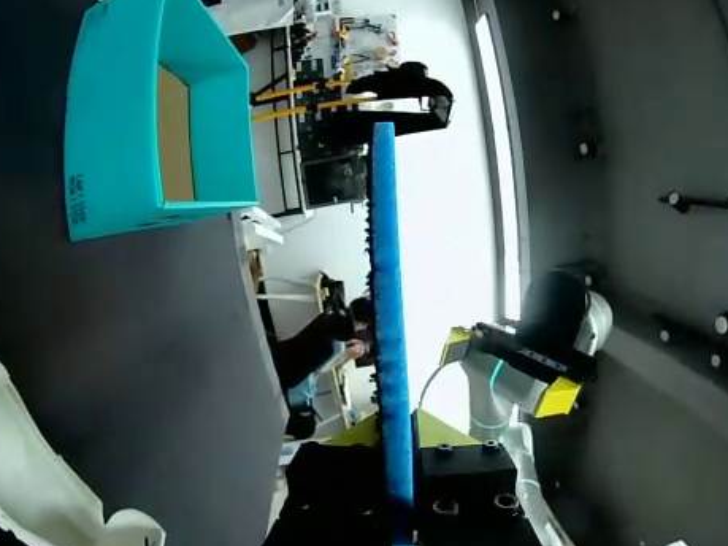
the insole at [389, 372] depth value: 7 cm
the point at [175, 502] camera depth: 33 cm
straight-line distance the insole at [389, 372] to the point at [268, 69]: 344 cm
the point at [260, 69] camera depth: 271 cm
the point at [238, 229]/the point at [313, 288] closer to camera: The point at [238, 229]
depth to the point at [284, 170]: 297 cm
